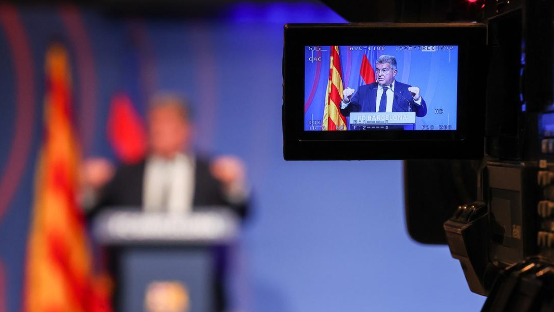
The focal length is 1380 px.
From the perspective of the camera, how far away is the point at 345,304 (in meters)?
8.52

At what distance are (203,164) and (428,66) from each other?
18.4 ft

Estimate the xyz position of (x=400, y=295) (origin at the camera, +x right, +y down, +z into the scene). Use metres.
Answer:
(0.76, 0.86, 8.49)

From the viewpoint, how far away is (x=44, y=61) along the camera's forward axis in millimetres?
8378

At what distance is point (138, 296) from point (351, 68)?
5.29 metres

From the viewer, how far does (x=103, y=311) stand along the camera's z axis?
315 inches

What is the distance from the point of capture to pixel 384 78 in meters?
2.70

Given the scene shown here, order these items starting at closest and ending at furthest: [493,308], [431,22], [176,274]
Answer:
[493,308] < [431,22] < [176,274]

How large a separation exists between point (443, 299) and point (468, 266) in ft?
18.9

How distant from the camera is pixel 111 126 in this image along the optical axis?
8374 mm

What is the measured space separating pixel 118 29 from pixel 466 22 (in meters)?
5.73

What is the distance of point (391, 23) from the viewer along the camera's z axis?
2757 millimetres

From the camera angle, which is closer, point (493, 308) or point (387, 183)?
point (493, 308)

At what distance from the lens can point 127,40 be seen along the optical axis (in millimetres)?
8477

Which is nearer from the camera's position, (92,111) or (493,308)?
(493,308)

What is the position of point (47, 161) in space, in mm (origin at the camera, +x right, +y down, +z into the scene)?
(-1365, 32, 8220)

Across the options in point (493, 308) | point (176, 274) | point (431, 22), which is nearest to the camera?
point (493, 308)

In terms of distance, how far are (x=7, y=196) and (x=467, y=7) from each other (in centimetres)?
575

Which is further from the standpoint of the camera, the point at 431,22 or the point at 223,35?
the point at 223,35

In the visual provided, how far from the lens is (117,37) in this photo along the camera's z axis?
849 centimetres

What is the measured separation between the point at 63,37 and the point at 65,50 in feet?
0.27

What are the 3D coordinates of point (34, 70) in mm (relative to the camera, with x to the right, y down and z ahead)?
(-1471, -515, 8378)

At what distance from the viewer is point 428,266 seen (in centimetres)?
846
